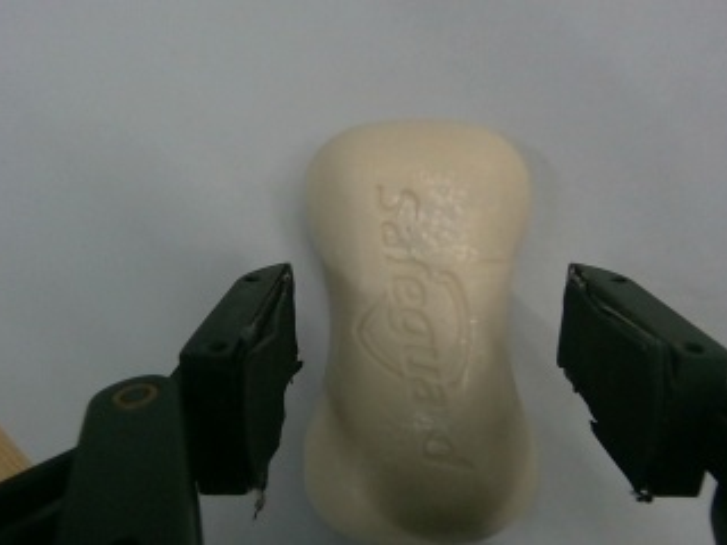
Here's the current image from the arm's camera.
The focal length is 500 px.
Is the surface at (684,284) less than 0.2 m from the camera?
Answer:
Yes.
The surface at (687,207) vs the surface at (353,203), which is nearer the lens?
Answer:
The surface at (353,203).
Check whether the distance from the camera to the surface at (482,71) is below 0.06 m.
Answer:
No.
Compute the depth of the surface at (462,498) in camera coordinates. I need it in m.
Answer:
Approximately 0.098 m.
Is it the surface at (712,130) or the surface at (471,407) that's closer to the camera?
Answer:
The surface at (471,407).
